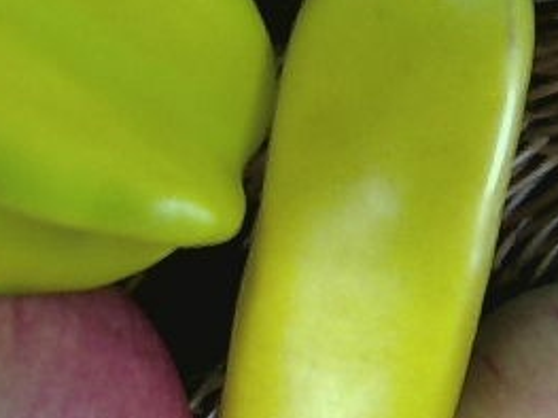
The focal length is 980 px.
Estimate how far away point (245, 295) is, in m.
0.160
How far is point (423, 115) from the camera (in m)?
0.138
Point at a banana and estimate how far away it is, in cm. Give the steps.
Pixel: (399, 109)
Opposite edges: (262, 206), (492, 249)
Apparent size = sqrt((492 - 262)^2 + (249 - 206)^2) = 234 px
Physical size: about 3.5 cm
Depth = focal length * physical size / apparent size = 980 * 3.5 / 234 = 14.7 cm
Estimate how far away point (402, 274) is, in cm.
14.6
